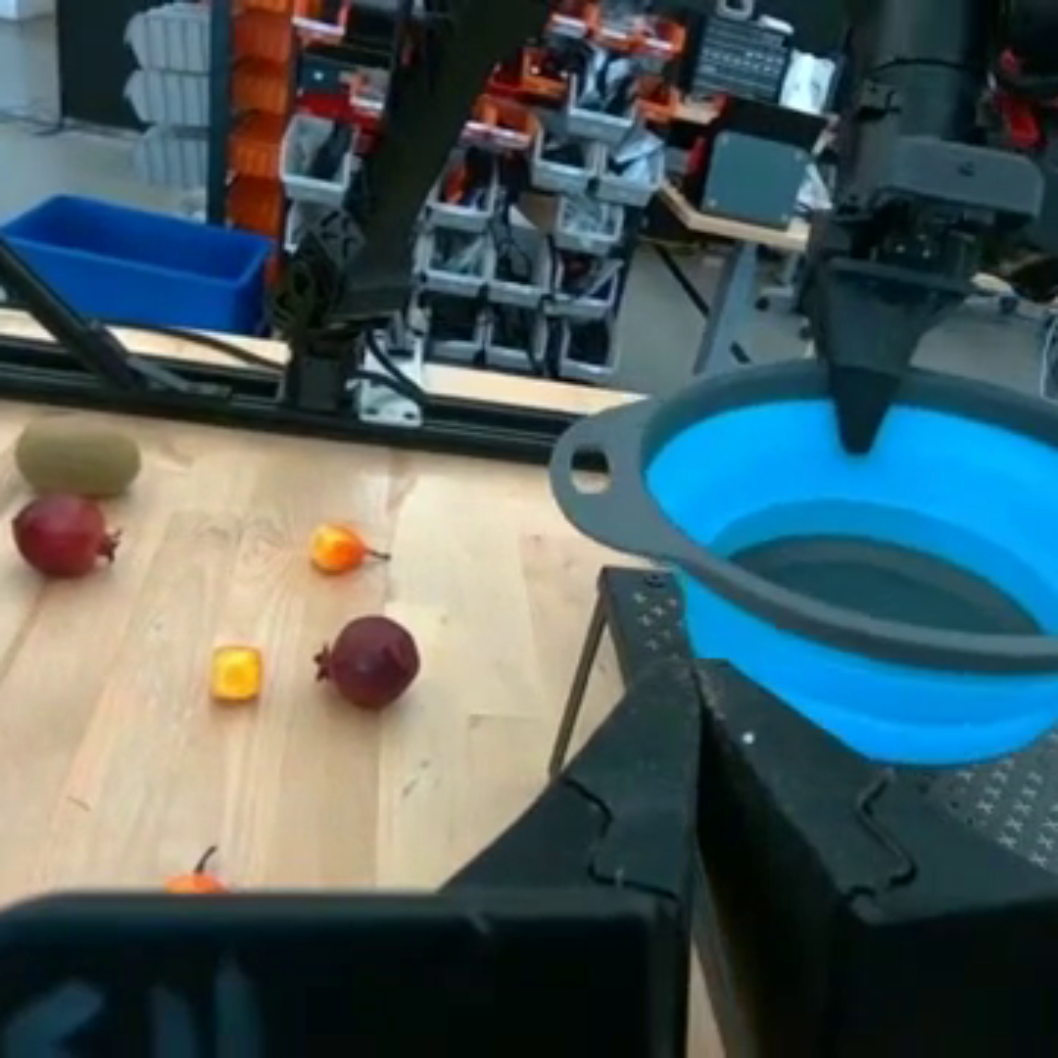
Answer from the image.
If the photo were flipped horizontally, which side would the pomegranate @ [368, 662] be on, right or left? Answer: right
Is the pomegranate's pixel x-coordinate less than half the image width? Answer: yes
